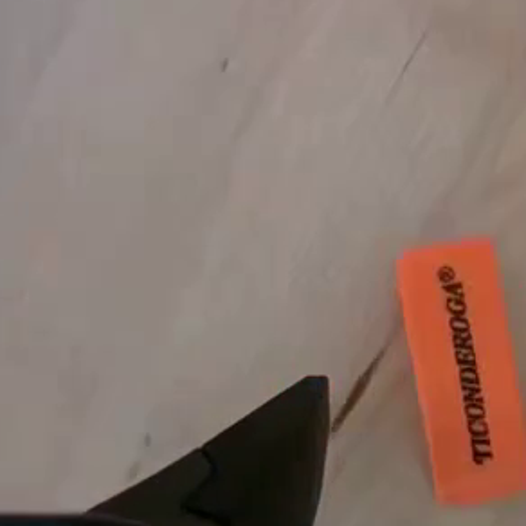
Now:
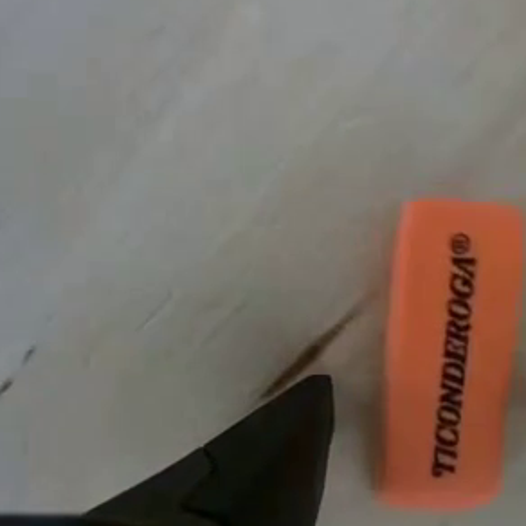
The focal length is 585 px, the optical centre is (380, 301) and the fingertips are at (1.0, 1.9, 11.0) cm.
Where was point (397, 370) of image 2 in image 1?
[422, 380]
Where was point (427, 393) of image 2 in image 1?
[452, 396]
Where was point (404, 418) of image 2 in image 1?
[437, 418]
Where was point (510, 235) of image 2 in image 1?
[485, 259]
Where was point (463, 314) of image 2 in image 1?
[463, 327]
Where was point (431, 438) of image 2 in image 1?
[465, 432]
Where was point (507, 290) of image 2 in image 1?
[494, 303]
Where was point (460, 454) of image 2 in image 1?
[492, 443]
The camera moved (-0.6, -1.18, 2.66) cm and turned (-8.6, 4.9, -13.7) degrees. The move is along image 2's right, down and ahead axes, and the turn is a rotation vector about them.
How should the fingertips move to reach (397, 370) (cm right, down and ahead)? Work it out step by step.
Same point in image 1: (422, 380)
Lens distortion: small
Corrected for the turn = (422, 380) rotated by (8.6, -4.9, 13.7) degrees = (363, 294)
Disparity in y = 294 - 370 = -76 px
Pixels from centre = 294 - 301 = -7 px
Depth = (focal length * move down - pixels from centre * move ahead) / disparity = (585 * (-1.18) - (-7) * 2.66) / (-76) = (-690.3 - (-18.62)) / (-76) = -671.68 / (-76) = 8.8 cm
Right of the camera = (x - centre x) * depth / focal length = (397 - 380) * 8.8 / 585 = 0.3 cm
Down from the camera = (y - centre y) * depth / focal length = (370 - 301) * 8.8 / 585 = 1.0 cm
Offset = (right, down, depth) - fingertips = (0.3, 1.0, 8.8) - (1.0, 1.9, 11.0) = (-0.7, -0.9, -2.2) cm
Would closing now pinch that exact spot? maybe
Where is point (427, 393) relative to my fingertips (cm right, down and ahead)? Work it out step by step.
Same point in image 1: (452, 396)
Lens distortion: small
Corrected for the turn = (452, 396) rotated by (8.6, -4.9, 13.7) degrees = (388, 316)
Disparity in y = 316 - 393 = -77 px
Pixels from centre = 316 - 301 = 15 px
Depth = (focal length * move down - pixels from centre * move ahead) / disparity = (585 * (-1.18) - 15 * 2.66) / (-77) = (-690.3 - 39.9) / (-77) = -730.2 / (-77) = 9.5 cm
Right of the camera = (x - centre x) * depth / focal length = (427 - 380) * 9.5 / 585 = 0.8 cm
Down from the camera = (y - centre y) * depth / focal length = (393 - 301) * 9.5 / 585 = 1.5 cm
Offset = (right, down, depth) - fingertips = (0.8, 1.5, 9.5) - (1.0, 1.9, 11.0) = (-0.2, -0.4, -1.5) cm
Would closing now pinch that exact spot? yes
